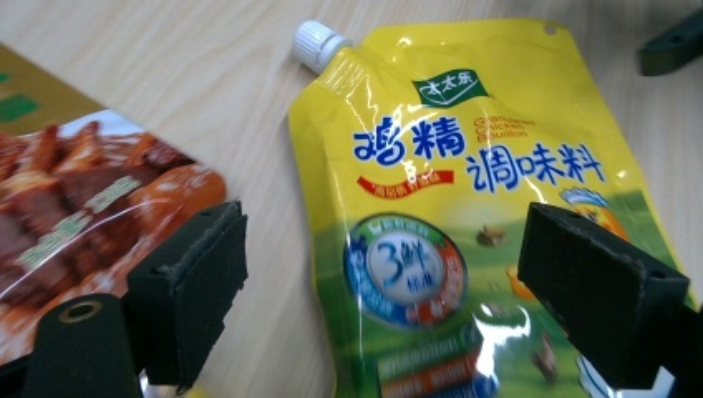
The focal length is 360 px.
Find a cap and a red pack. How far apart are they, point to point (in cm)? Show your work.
Cap: pixel (319, 43), depth ≈ 16.8 cm
Red pack: pixel (92, 194), depth ≈ 13.2 cm
Gap in the image plane ≈ 10.8 cm
Depth gap = 16.8 − 13.2 = 3.6 cm
Straight-line distance = √(gap in the image plane² + depth gap²) = √(10.8² + 3.6²) = 11.4 cm
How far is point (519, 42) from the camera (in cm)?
18.1
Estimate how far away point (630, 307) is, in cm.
6.2
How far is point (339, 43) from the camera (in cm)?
16.7
